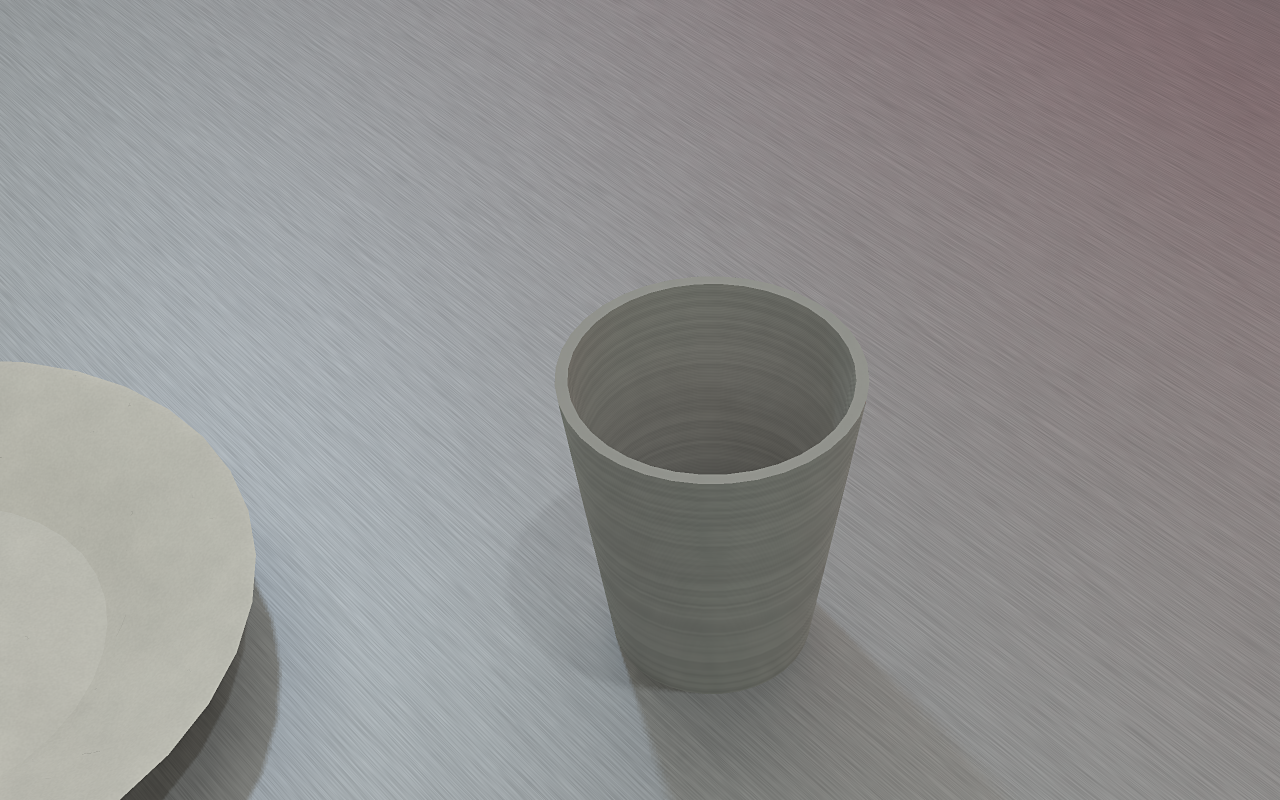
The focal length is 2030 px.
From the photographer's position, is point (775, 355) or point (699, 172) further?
point (699, 172)

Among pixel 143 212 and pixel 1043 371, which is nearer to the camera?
pixel 1043 371

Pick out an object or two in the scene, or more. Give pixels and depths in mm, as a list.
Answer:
- cup [706, 409]: 520 mm

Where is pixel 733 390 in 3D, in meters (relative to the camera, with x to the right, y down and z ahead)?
(0.024, -0.002, 0.516)

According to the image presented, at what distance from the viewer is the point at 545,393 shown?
0.598 m

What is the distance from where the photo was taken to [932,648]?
0.521 m

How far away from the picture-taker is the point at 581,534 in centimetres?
55.5

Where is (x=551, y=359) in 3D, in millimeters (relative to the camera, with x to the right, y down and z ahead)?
(-27, -12, 609)

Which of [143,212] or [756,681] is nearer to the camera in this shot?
[756,681]

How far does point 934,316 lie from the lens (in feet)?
2.035

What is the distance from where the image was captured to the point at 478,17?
2.478 feet

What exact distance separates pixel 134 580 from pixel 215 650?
0.158 ft

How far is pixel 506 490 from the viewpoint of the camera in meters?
0.568

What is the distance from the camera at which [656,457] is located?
524mm

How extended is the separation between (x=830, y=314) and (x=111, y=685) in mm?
202

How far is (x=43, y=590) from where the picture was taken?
1.767ft

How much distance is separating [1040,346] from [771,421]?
0.420ft

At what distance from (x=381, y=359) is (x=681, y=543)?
0.578 feet
